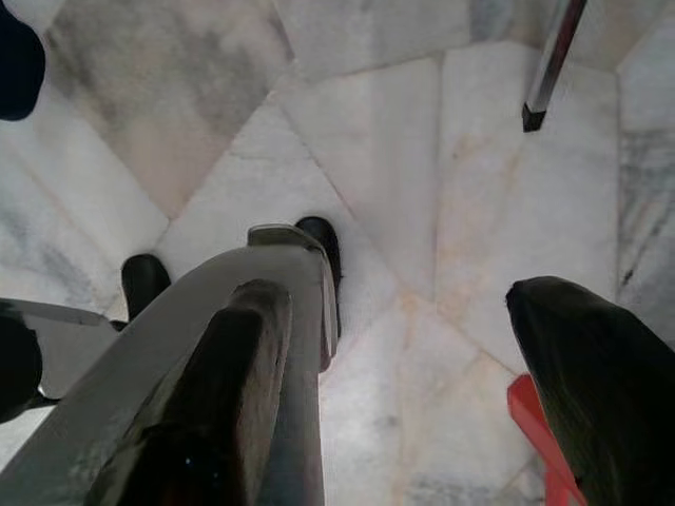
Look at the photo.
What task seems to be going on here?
No clear task can be made out, as the camera is just looking down past the gripper.

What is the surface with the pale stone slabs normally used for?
Walking or standing on

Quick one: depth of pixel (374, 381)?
approximately 25.1 inches

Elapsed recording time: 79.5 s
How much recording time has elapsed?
79.5 seconds

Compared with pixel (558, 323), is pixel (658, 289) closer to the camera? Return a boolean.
false

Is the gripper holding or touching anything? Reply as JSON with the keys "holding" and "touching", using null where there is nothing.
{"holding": null, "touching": null}

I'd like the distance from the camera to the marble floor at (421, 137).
approximately 23.3 inches

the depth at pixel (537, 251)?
approximately 23.8 inches

